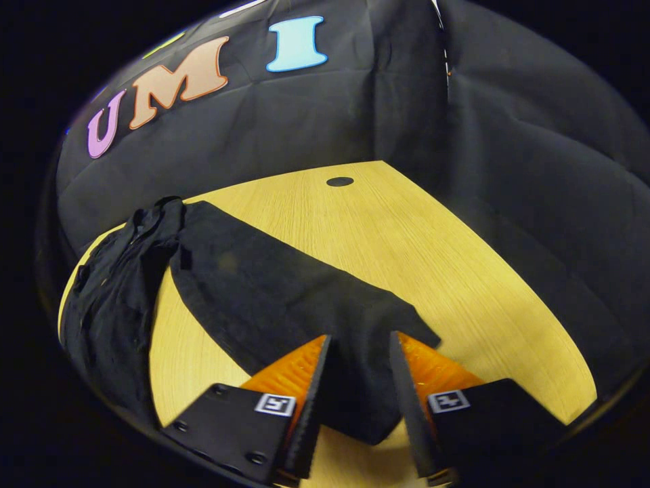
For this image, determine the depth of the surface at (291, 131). 0.525 meters
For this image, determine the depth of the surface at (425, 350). 0.098 meters
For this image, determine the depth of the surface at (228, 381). 0.120 meters
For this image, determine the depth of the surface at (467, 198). 0.634 meters
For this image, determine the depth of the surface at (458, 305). 0.155 meters
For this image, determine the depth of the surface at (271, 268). 0.222 meters
